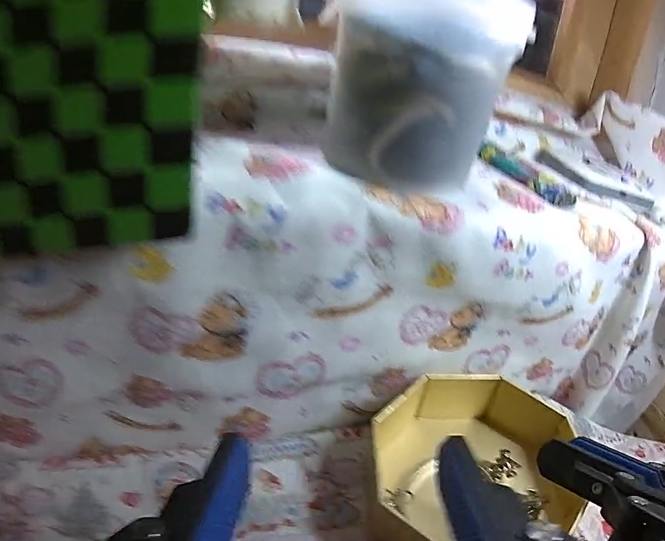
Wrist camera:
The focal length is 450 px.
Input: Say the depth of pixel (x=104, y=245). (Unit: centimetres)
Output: 13.0 centimetres
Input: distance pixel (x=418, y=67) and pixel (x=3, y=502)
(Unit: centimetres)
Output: 29.1 centimetres
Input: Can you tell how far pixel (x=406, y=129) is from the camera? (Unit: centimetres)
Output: 18.9 centimetres
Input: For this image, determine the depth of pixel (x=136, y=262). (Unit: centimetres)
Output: 15.8 centimetres
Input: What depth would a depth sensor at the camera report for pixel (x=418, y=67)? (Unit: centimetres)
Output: 17.0 centimetres
